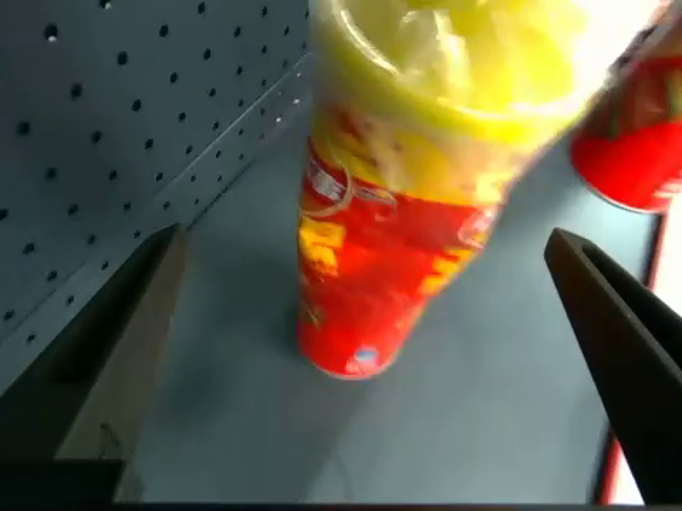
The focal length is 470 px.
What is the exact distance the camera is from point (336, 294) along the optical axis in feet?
0.630

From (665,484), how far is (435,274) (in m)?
0.096

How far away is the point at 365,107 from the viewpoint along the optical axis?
0.380ft

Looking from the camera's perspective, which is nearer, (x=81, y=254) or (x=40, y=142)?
(x=40, y=142)

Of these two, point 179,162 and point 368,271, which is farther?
point 179,162

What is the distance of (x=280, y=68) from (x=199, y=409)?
0.223 meters

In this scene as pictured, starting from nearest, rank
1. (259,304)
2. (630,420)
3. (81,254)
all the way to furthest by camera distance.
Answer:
(630,420) < (81,254) < (259,304)

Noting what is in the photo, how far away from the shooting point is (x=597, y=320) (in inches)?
4.03

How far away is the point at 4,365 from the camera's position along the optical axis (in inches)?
8.45

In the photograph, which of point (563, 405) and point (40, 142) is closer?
point (40, 142)

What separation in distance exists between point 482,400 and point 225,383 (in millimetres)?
146

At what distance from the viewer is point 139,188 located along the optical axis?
24.3 centimetres

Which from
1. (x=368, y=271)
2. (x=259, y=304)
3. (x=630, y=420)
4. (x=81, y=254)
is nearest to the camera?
(x=630, y=420)

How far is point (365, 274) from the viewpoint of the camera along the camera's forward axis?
17.3cm

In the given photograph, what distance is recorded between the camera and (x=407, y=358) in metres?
0.276

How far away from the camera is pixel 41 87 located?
6.57 inches

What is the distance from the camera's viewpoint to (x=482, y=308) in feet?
0.973

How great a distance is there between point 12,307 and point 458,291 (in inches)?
9.53

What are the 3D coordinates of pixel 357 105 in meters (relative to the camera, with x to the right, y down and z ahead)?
(0.004, -0.037, 0.117)

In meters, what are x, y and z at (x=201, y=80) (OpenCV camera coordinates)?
(-0.074, -0.092, 0.246)

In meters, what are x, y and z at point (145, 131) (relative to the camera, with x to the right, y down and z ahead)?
(-0.095, -0.060, 0.226)

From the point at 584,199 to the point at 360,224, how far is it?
10.67 inches

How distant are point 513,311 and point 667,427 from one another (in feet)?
0.732
